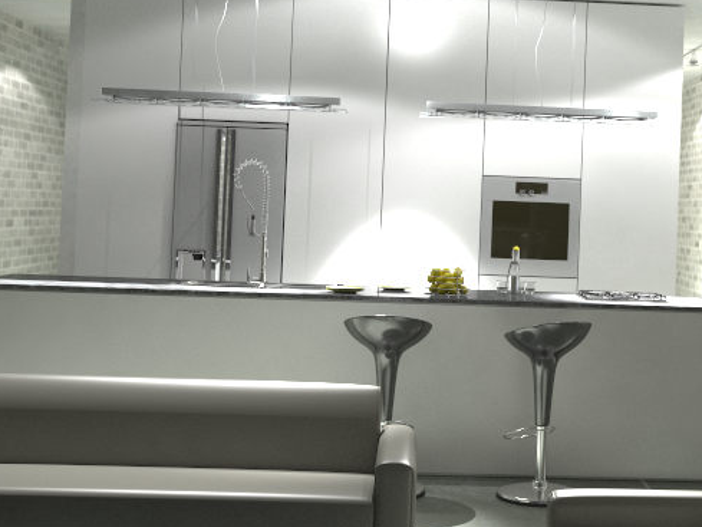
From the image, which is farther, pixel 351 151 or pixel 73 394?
pixel 351 151

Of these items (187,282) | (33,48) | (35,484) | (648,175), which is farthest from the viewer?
(33,48)

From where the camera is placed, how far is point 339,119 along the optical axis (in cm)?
894

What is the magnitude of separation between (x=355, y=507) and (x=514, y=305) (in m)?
2.57

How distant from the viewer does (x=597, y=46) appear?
29.0ft

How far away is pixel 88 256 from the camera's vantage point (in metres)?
9.07

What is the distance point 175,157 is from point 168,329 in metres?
2.18

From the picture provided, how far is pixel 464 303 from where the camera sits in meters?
7.05

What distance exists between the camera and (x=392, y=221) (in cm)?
895

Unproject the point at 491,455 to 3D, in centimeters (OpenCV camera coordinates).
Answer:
(78, 106, 708)

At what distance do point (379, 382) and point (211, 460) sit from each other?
4.78 feet

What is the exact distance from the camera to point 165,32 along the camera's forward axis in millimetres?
8978

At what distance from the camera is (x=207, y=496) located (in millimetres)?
4749

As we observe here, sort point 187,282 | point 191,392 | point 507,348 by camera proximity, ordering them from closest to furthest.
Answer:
point 191,392, point 507,348, point 187,282

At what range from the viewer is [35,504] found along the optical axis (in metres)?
4.77

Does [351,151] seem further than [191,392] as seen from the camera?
Yes

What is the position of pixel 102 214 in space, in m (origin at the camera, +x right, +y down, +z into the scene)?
(-1.70, -0.35, 9.05)

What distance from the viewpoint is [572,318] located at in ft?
23.1

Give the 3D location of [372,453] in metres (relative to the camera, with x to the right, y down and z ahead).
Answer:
(0.09, 0.78, 5.36)

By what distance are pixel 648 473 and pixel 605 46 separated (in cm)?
324

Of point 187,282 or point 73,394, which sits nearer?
point 73,394

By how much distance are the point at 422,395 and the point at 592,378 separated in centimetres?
94

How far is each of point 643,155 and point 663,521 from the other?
5.01 metres
